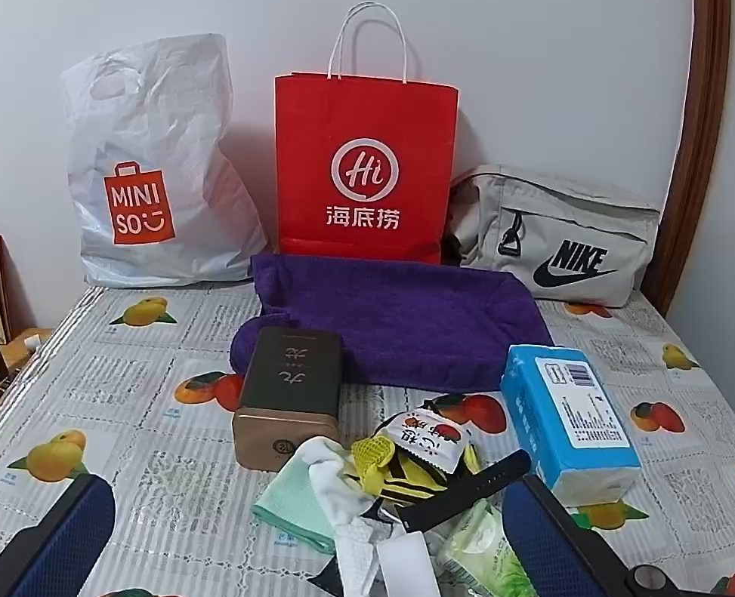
<question>What distance is the mint cloth near (x=291, y=506) from the camera at? Reply in plain English.</question>
<answer>From the viewpoint of this photo, the mint cloth near (x=291, y=506) is 31.5 cm away.</answer>
<question>The white sock near (x=352, y=547) is how far from pixel (x=538, y=408)? Reply in plain English.</question>
<answer>Pixel (x=538, y=408) and the white sock near (x=352, y=547) are 19.9 cm apart.</answer>
<question>From where this photo was taken, how far away is the pale green packet near (x=492, y=566)? Reply in plain English.</question>
<answer>The depth at the pale green packet near (x=492, y=566) is 27.0 cm.</answer>
<question>Which one is closer up, the white sock near (x=352, y=547) or the MINISO bag near (x=159, y=170)? Reply in plain English.</question>
<answer>Depth-wise, of the white sock near (x=352, y=547) and the MINISO bag near (x=159, y=170), the nearer is the white sock.</answer>
<question>Which is nearer to us in this shot, the black watch strap near (x=477, y=487) or the red paper bag near (x=363, y=170)? Reply in plain English.</question>
<answer>Of the black watch strap near (x=477, y=487) and the red paper bag near (x=363, y=170), the lower depth value goes to the black watch strap.</answer>
<question>The brown tin near (x=288, y=400) is less than 10 cm from camera, true? (Y/N)</question>
<answer>N</answer>
<question>The yellow-and-black sock near (x=412, y=475) or the folded purple towel near (x=393, y=317), which one's closer? Reply in plain English.</question>
<answer>The nearer to the camera, of the folded purple towel near (x=393, y=317) and the yellow-and-black sock near (x=412, y=475), is the yellow-and-black sock.</answer>
